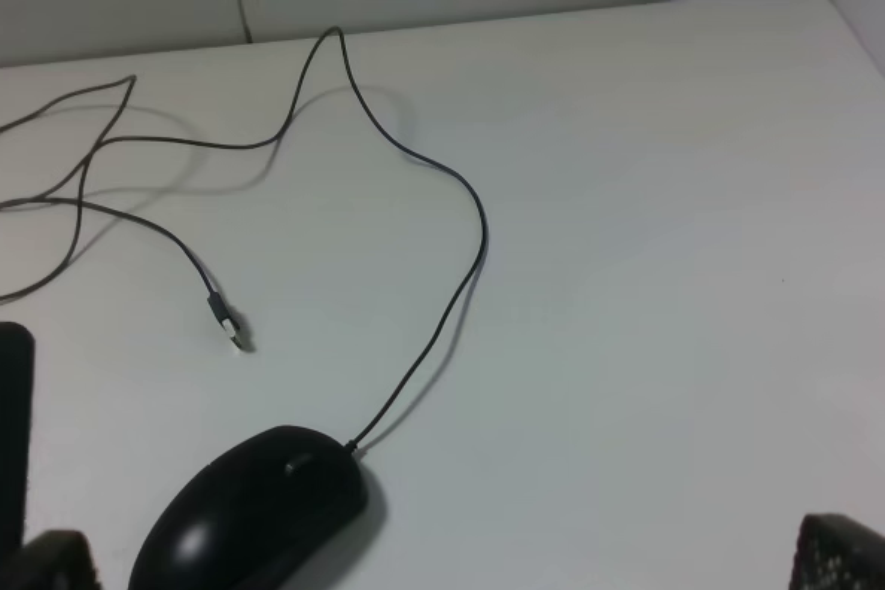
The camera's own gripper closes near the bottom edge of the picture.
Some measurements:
How far does the arm still need to advance before the fingertips are even with the black mouse at (254, 514)? Give it in cm.
Answer:
22.1 cm
